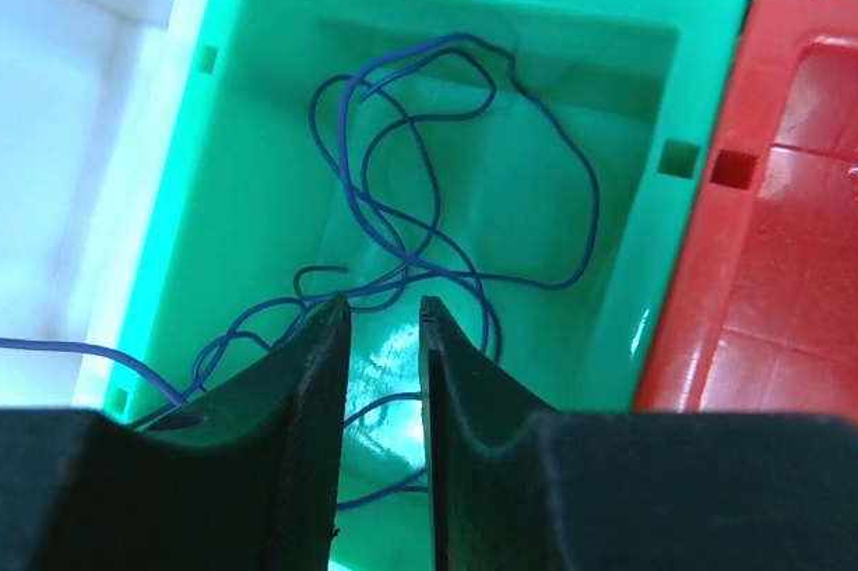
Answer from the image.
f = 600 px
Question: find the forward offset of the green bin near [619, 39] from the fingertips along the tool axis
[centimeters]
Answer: 3.3cm

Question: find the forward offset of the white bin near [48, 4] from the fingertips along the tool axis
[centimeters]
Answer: 12.9cm

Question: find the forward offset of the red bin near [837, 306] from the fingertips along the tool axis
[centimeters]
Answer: 1.2cm

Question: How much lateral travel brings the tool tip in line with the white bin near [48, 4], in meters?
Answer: 0.132m to the left

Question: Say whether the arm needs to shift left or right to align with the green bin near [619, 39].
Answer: Right

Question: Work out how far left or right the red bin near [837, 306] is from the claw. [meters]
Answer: 0.127m to the right

